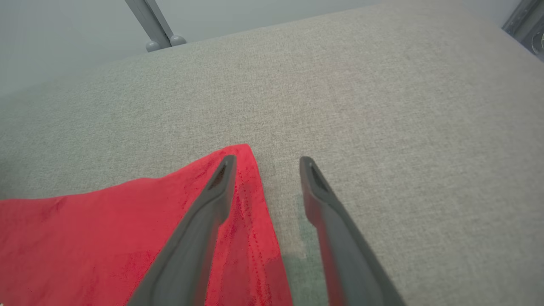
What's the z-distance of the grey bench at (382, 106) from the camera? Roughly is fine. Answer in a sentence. The camera is separated from the grey bench at (382, 106) by 182 millimeters.
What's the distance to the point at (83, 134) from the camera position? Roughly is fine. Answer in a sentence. Along the camera's viewing axis, the point at (83, 134) is 216 millimeters out.
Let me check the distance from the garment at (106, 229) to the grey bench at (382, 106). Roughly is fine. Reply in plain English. Straight-line distance, the garment at (106, 229) to the grey bench at (382, 106): 239 millimeters.
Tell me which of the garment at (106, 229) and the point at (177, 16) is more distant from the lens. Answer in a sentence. Of the garment at (106, 229) and the point at (177, 16), the one with the larger depth is the point at (177, 16).
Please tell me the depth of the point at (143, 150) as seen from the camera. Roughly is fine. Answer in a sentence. In this image, the depth of the point at (143, 150) is roughly 191 millimeters.
